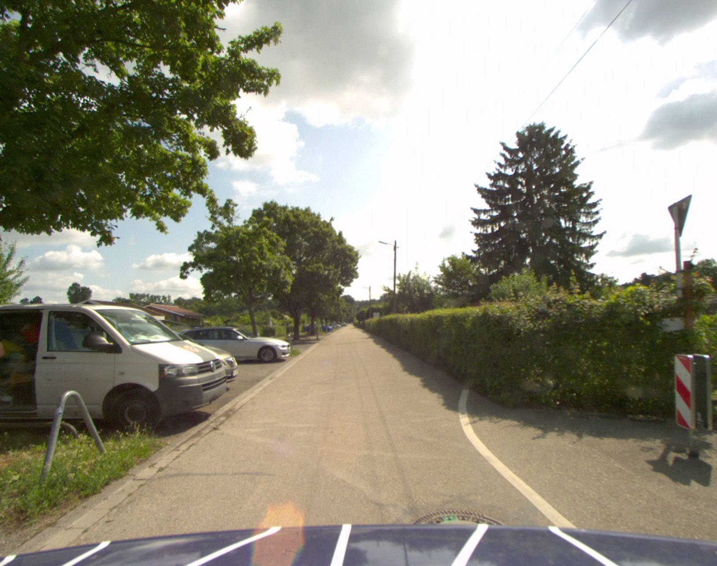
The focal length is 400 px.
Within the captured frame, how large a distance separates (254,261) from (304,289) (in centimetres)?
1014

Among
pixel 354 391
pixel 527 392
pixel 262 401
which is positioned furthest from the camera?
pixel 354 391

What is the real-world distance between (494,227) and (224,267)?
2455cm

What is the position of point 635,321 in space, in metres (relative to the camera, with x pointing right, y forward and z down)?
(3.97, 5.85, 0.58)

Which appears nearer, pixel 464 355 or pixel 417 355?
pixel 464 355

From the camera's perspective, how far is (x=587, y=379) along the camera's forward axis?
6126 millimetres

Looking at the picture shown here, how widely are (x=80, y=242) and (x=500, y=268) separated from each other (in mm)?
35054

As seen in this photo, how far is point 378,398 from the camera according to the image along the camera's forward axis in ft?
27.3

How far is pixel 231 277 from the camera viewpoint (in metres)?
16.0

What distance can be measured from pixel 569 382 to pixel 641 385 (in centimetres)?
90

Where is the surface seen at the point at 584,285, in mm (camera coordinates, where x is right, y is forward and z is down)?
(17173, 31261, 279)

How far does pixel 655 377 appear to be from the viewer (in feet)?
18.6

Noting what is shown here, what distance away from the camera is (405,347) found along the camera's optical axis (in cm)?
1934

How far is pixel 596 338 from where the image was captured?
6.13 m

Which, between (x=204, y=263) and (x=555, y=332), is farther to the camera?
(x=204, y=263)

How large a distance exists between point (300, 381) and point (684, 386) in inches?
338

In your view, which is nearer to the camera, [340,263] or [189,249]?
[189,249]

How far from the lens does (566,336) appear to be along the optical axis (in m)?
6.38

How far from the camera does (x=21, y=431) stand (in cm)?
527

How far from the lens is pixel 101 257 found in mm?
4295

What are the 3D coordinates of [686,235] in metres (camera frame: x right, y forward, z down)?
(4.47, 5.72, -0.62)

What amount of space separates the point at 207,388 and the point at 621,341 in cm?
619

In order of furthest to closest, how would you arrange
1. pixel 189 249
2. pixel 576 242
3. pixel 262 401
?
pixel 576 242
pixel 189 249
pixel 262 401
